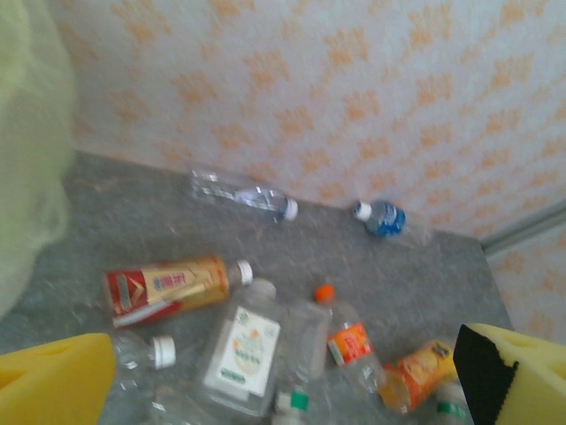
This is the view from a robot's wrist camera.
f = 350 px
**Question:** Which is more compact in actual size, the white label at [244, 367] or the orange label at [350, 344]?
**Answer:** the orange label

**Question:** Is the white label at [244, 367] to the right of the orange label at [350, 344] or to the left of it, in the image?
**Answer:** left

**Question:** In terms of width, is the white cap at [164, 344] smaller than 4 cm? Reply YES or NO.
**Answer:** YES

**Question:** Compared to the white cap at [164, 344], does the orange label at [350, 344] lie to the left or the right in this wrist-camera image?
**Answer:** right

